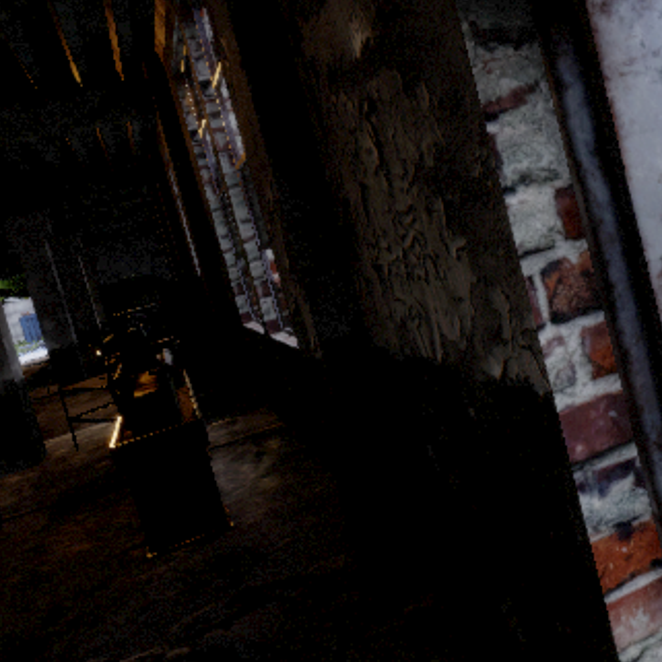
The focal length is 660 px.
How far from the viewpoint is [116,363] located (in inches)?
214

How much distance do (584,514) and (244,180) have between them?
4968 millimetres

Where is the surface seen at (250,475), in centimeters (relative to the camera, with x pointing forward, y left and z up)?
(570, 66, -118)

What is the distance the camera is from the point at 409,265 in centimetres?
233

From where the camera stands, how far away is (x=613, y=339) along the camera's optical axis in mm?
1678

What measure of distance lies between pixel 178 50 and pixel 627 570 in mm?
7008

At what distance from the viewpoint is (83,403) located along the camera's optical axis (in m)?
12.7

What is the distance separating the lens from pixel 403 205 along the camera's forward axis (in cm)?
222

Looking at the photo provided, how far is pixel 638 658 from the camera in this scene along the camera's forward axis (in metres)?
1.77

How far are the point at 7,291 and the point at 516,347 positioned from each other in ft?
217

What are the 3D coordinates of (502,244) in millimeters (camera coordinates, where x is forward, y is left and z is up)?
(1671, -444, 229)

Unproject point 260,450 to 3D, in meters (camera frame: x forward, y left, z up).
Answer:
(6.33, 0.64, -1.09)

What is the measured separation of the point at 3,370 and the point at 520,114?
8039mm

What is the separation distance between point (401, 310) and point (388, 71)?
921mm

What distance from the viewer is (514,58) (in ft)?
5.16

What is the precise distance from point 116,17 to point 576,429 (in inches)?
264

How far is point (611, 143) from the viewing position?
161 cm

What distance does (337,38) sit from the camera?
7.66 ft
